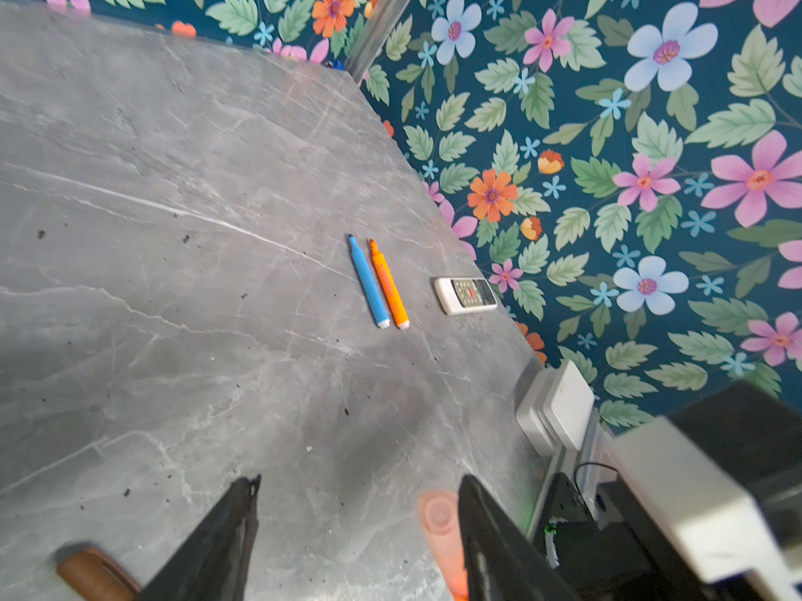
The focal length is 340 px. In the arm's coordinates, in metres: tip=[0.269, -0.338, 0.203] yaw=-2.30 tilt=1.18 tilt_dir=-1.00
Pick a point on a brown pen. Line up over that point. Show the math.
Brown pen: pixel (93, 572)
Where the gripper would land: (198, 540)
Gap right in the image ≈ -0.053 m
Gap up in the image ≈ -0.015 m
Image right, in the arm's axes = (cos(yaw), sin(yaw)) = (cos(-2.30), sin(-2.30)) = (-0.666, -0.746)
Image up, in the arm's axes = (-sin(yaw), cos(yaw)) = (0.746, -0.666)
Move = gap right × image right + gap up × image up = -0.053 × (-0.666, -0.746) + (-0.015) × (0.746, -0.666) = (0.024, 0.050) m
Target = tip + move = (0.269, -0.338) + (0.024, 0.050) = (0.293, -0.288) m
Distance to move = √(0.024² + 0.050²) = 0.055 m
Lined up before the move (within 0.02 m)? 0.055 ≥ 0.02, so no
